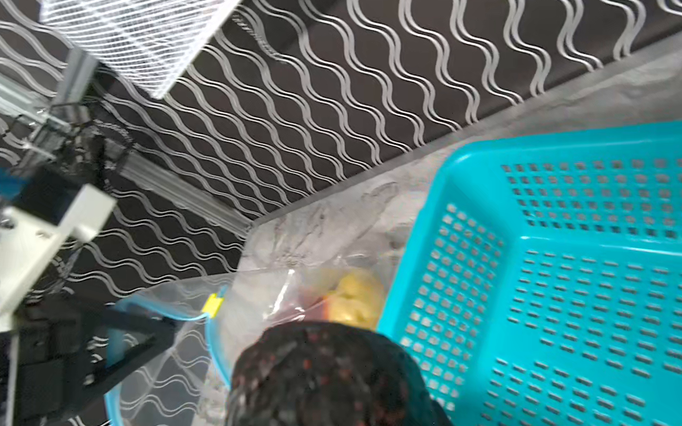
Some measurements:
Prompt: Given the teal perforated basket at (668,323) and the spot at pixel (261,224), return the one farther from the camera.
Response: spot at pixel (261,224)

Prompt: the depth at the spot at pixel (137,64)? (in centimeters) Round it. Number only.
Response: 33

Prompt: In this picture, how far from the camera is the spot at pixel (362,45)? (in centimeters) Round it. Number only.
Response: 43

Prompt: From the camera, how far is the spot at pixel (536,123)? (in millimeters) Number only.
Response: 395

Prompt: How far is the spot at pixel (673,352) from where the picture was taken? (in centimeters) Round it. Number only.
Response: 24

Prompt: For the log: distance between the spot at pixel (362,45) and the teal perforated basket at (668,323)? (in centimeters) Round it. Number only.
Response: 38

